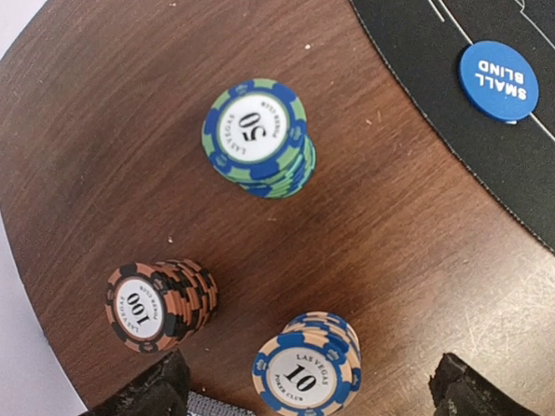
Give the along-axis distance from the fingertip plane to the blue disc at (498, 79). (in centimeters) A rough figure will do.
Roughly 9cm ahead of the tips.
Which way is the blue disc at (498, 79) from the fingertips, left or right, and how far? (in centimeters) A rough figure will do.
Roughly 10cm right for the blue disc at (498, 79).
